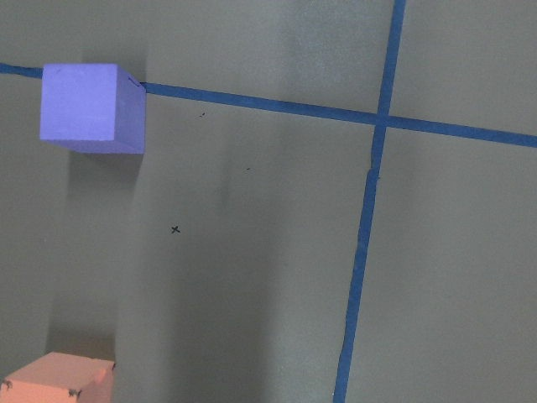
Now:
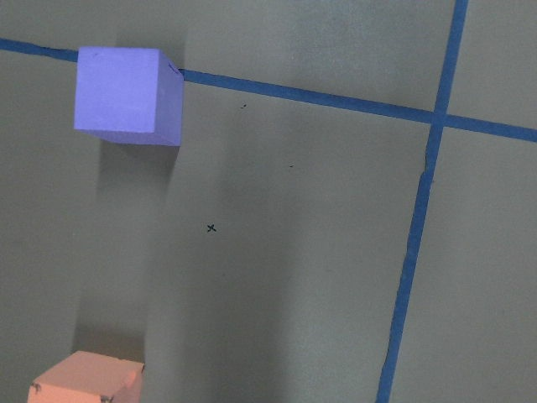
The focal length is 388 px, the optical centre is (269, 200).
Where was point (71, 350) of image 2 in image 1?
[45, 352]
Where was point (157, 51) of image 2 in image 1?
[115, 66]
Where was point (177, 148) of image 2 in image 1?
[141, 155]
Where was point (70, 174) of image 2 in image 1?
[40, 183]
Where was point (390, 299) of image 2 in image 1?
[344, 289]
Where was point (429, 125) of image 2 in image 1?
[373, 126]
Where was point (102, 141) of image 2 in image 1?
[71, 151]
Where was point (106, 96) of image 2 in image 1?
[69, 109]
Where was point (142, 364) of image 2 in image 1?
[112, 362]
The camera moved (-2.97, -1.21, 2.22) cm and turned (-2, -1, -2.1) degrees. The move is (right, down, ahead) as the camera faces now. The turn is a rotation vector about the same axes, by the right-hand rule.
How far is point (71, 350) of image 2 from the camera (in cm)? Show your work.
In image 1: (45, 352)
Lens distortion: small
With the camera's turn undone = (45, 352) rotated by (2, 1, 2.1) degrees = (52, 327)
Shift in y = 327 - 350 = -23 px
Pixels from centre = 327 - 200 = 127 px
Depth = (focal length * move down - pixels from centre * move ahead) / shift = (388 * (-1.21) - 127 * 2.22) / (-23) = (-469.48 - 281.94) / (-23) = -751.42 / (-23) = 32.7 cm
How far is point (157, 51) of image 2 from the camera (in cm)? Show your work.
In image 1: (115, 66)
Lens distortion: small
With the camera's turn undone = (115, 66) rotated by (2, 1, 2.1) degrees = (126, 46)
Shift in x = 126 - 157 = -31 px
Pixels from centre = 126 - 269 = -143 px
Depth = (focal length * move right - pixels from centre * move ahead) / shift = (388 * (-2.97) - (-143) * 2.22) / (-31) = (-1152.36 - (-317.46)) / (-31) = -834.9 / (-31) = 26.9 cm
